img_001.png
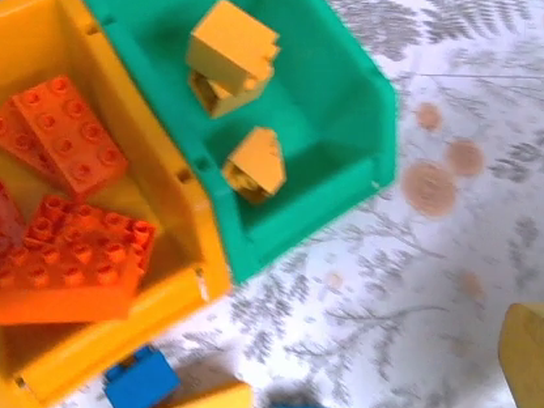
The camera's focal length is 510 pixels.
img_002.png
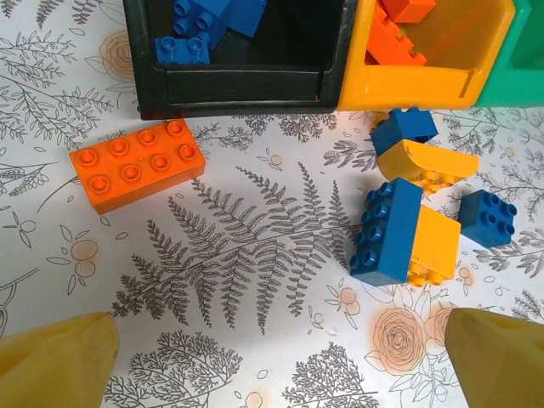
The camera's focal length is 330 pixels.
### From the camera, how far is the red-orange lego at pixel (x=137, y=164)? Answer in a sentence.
Its depth is about 178 millimeters.

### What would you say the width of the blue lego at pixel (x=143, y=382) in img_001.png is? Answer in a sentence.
It's about 31 millimeters across.

